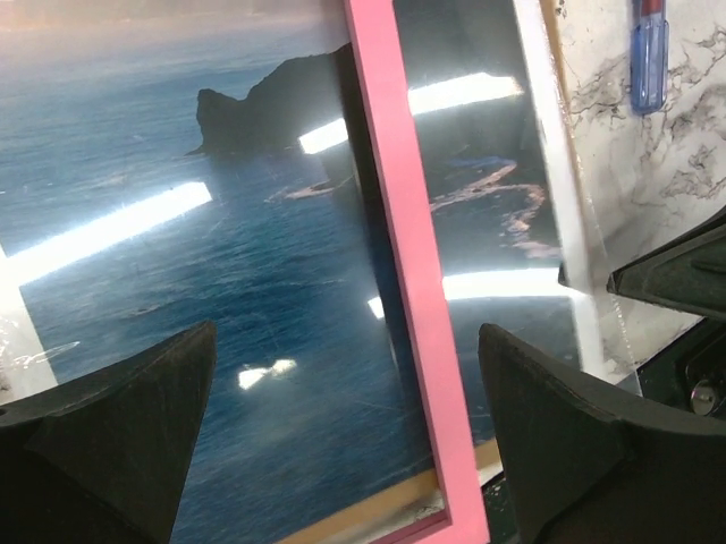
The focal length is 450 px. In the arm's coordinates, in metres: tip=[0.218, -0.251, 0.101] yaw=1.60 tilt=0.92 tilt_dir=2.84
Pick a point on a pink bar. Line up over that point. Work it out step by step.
Pink bar: pixel (371, 19)
Going straight down, the gripper lands at: (288, 310)
Offset right in the image ≈ 0.041 m
Offset up in the image ≈ 0.150 m
Image right, in the arm's axes = (cos(yaw), sin(yaw)) = (cos(1.60), sin(1.60)) = (-0.029, 1.000)
Image up, in the arm's axes = (-sin(yaw), cos(yaw)) = (-1.000, -0.029)
Move = offset right × image right + offset up × image up = 0.041 × (-0.029, 1.000) + 0.150 × (-1.000, -0.029) = (-0.151, 0.037) m
New position = tip + move = (0.218, -0.251) + (-0.151, 0.037) = (0.067, -0.214) m
Length of the move = √((-0.151)² + 0.037²) = 0.155 m
Lined up to begin with (within 0.02 m)? 0.155 ≥ 0.02, so no
